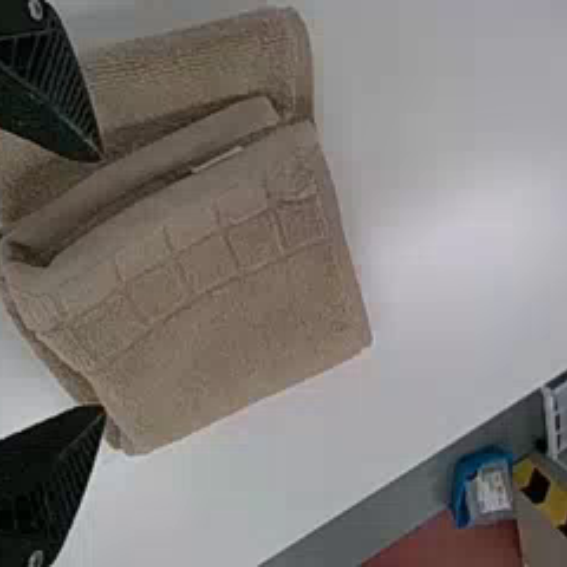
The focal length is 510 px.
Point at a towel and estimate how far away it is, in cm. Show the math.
Location: (206, 272)
Endpoints: (115, 43), (219, 416)
Apparent size = sqrt((219 - 115)**2 + (416 - 43)**2) = 387 px
Real size ~ 21.3 cm
Distance = focal length * real size / apparent size = 510 * 21.3 / 387 = 28.1 cm
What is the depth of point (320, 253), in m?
0.305
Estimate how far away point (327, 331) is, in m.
0.323
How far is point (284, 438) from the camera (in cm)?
40.5
